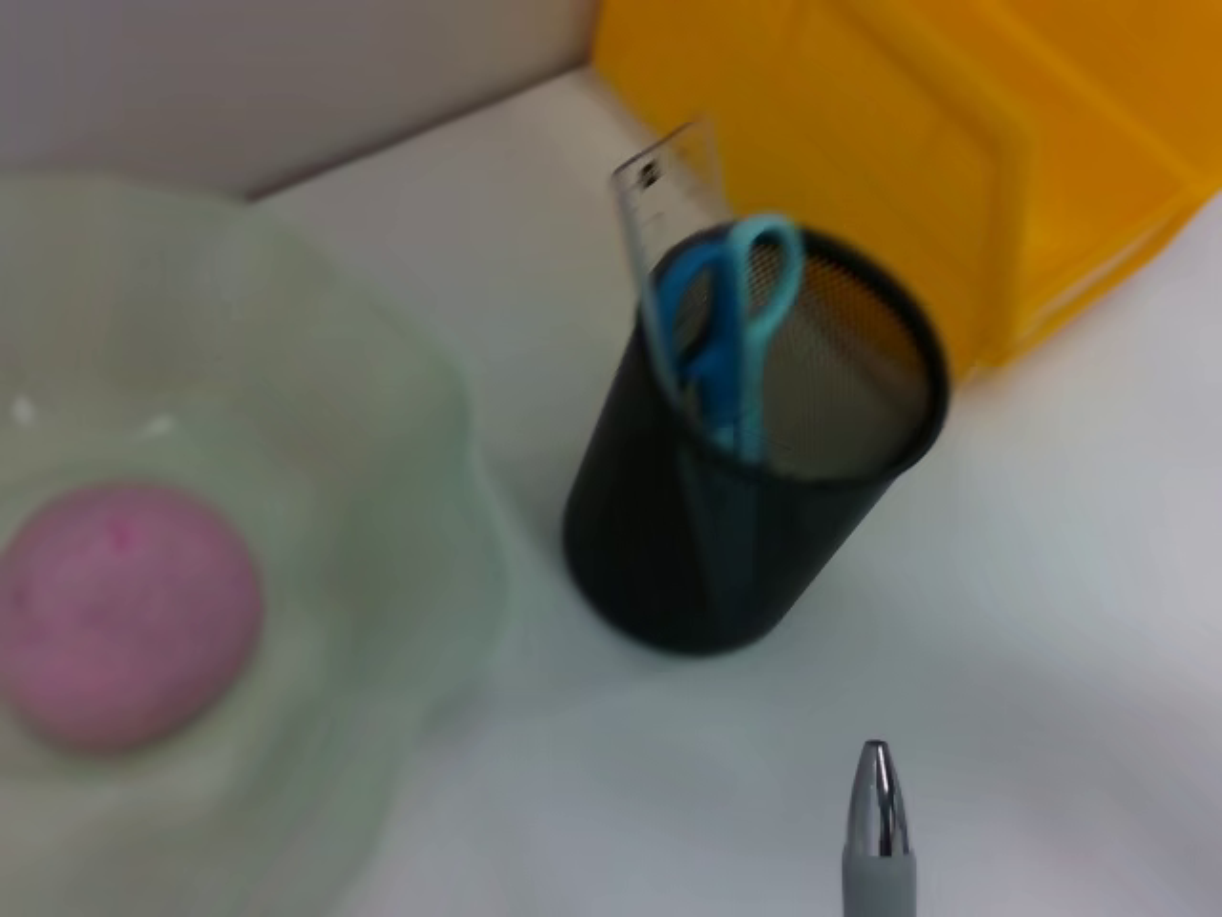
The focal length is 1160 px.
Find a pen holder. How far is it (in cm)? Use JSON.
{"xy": [745, 499], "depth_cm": 28.4}
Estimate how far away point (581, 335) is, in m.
0.412
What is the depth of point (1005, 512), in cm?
40.9
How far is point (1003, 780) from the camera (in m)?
0.355
